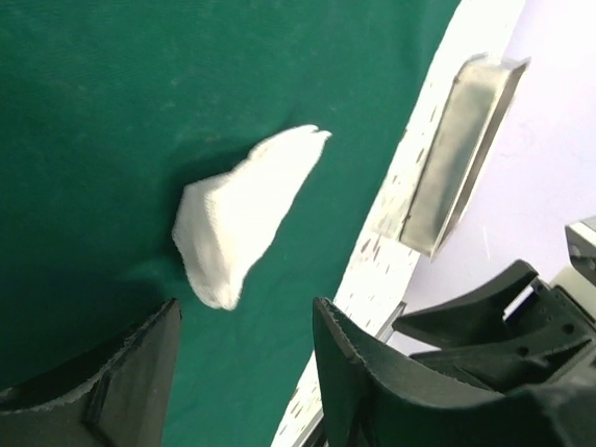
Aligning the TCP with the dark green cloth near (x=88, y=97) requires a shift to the left.
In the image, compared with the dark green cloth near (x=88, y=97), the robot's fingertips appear lower.
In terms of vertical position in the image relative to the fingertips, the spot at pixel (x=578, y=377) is further down.
